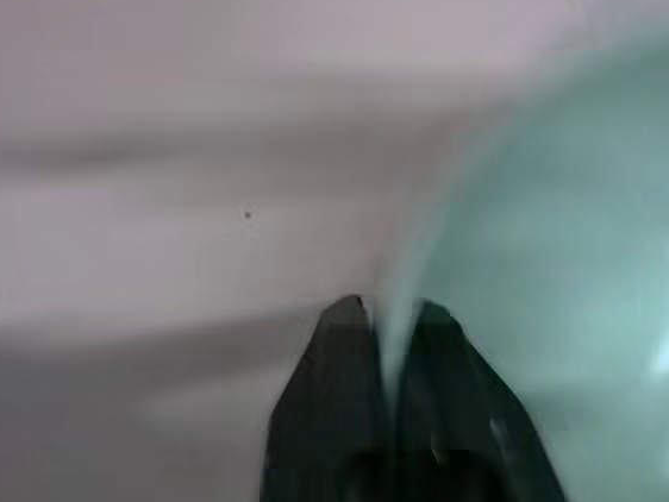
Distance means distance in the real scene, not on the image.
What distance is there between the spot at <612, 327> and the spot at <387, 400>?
Approximately 0.077m.

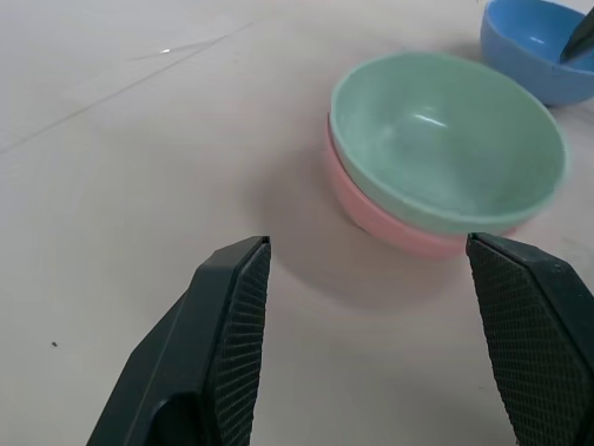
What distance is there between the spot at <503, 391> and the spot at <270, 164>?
Approximately 0.245m.

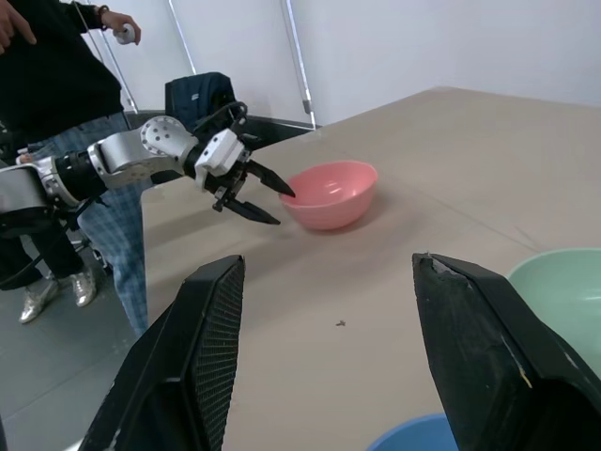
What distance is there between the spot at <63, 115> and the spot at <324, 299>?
Approximately 0.871m.

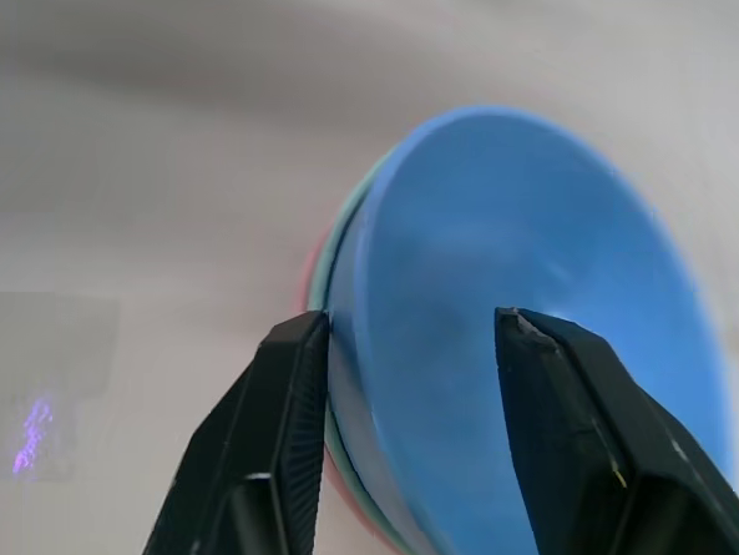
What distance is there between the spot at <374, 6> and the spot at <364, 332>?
Approximately 0.241m.

